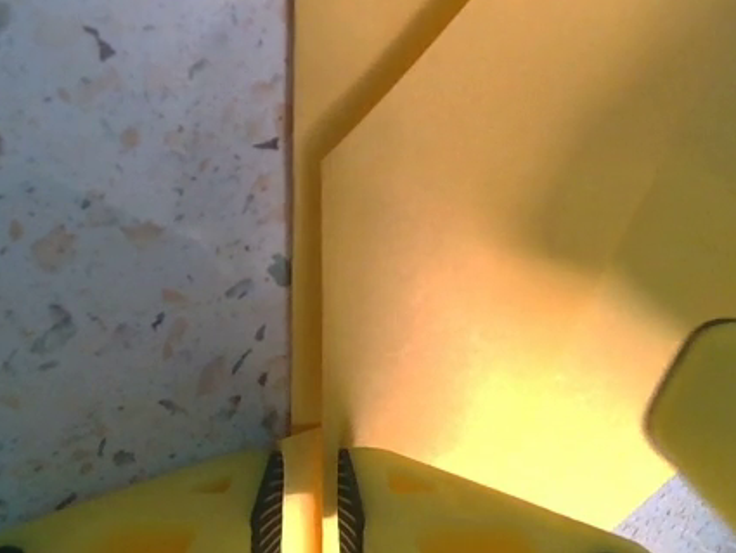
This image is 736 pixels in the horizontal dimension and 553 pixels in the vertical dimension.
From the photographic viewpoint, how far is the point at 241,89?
0.221 ft

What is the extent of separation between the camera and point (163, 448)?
0.259 ft

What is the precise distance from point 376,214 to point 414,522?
0.118 ft

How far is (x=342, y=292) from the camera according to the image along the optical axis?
87mm

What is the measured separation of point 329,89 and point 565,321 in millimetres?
62

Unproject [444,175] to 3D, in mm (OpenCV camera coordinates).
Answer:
(10, -13, 89)

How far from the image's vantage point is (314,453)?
3.79 inches

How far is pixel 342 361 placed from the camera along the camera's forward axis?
9.1cm

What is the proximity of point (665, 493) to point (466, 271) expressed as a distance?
180mm

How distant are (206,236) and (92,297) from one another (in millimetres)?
14

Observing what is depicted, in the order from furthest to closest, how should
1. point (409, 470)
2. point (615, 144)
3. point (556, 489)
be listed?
1. point (556, 489)
2. point (615, 144)
3. point (409, 470)

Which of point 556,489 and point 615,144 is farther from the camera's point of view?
point 556,489

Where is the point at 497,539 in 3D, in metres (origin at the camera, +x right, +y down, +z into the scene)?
(0.013, 0.026, 0.070)

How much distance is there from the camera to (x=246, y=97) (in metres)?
0.068

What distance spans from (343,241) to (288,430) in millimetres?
28

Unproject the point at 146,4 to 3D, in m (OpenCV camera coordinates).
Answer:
(-0.020, -0.024, 0.057)

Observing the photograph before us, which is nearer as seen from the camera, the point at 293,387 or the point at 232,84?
the point at 232,84

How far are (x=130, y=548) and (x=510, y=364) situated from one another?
2.59 inches

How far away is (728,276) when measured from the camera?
5.90 inches

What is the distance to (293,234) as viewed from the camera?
0.262ft

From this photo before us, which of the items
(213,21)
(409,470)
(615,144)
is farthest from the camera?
(615,144)

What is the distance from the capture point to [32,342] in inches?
2.45
